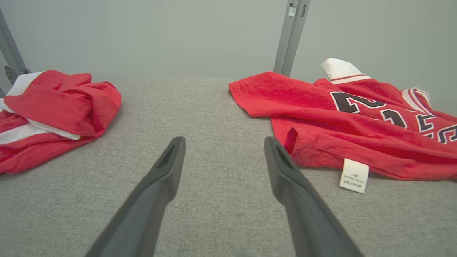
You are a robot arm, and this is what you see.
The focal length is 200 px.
Can the hand, opened 2 inches, get around the care label? Answer yes or no.
Answer:
Yes
Between the grey cushion and the care label, which is further from where the shot was taken? Answer in a sentence.
Answer:
The care label is more distant.
From the camera, how far is the red jersey? A rough figure will do. Tell me briefly.
Answer:
Close to 11 inches.
